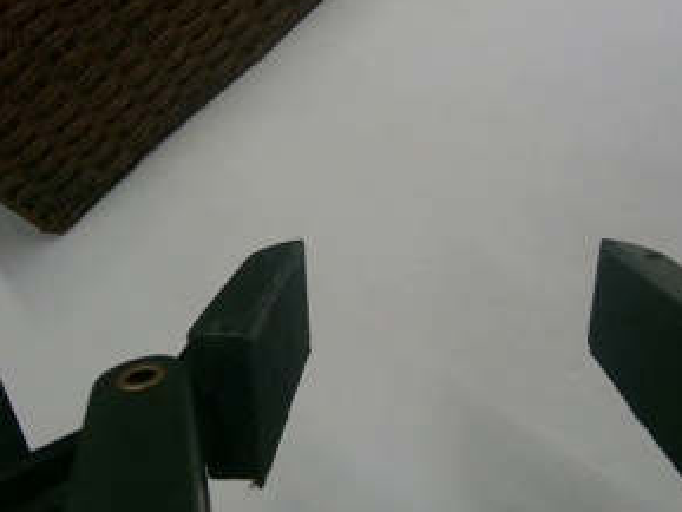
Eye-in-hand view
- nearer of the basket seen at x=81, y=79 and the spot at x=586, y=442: The spot at x=586, y=442.
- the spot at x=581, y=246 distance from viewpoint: 7.7 in.
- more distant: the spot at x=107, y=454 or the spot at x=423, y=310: The spot at x=423, y=310.
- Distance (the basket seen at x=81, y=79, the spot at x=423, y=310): 10.2 in.
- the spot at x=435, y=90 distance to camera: 11.2 in.
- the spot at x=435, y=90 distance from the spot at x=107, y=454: 10.5 in.
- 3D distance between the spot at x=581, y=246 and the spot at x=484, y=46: 5.9 in.
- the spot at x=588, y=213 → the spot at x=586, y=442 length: 3.7 in.
